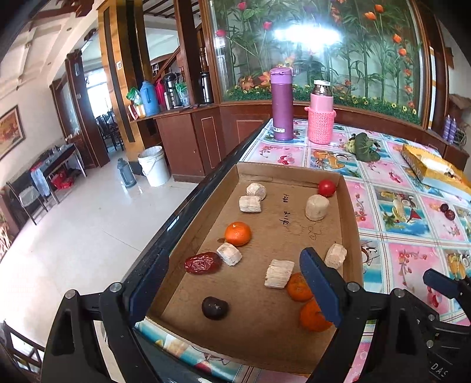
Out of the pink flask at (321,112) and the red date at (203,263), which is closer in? Pretty sure it's the red date.
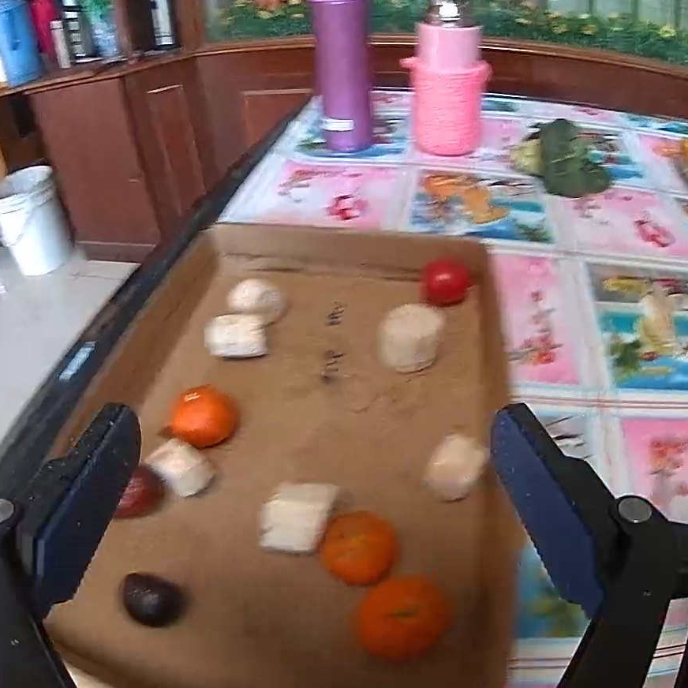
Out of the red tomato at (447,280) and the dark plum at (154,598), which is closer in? Pretty sure it's the dark plum.
